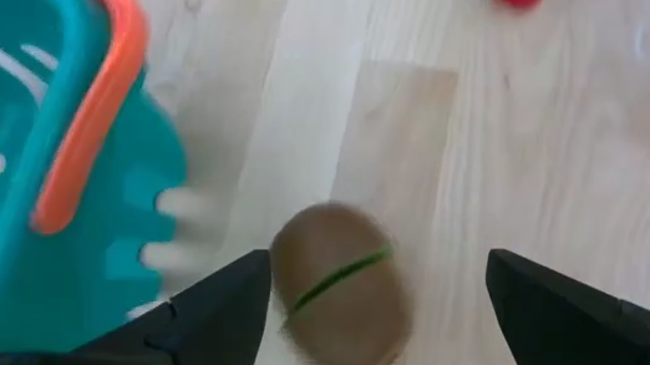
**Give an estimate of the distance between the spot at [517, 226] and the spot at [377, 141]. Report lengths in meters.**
0.073

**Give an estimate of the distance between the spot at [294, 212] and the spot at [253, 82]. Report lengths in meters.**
0.071

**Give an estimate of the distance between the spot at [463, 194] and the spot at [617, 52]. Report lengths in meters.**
0.098

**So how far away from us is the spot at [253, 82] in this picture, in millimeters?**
208

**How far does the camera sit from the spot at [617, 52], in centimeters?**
18.0

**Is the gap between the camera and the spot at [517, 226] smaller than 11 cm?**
no

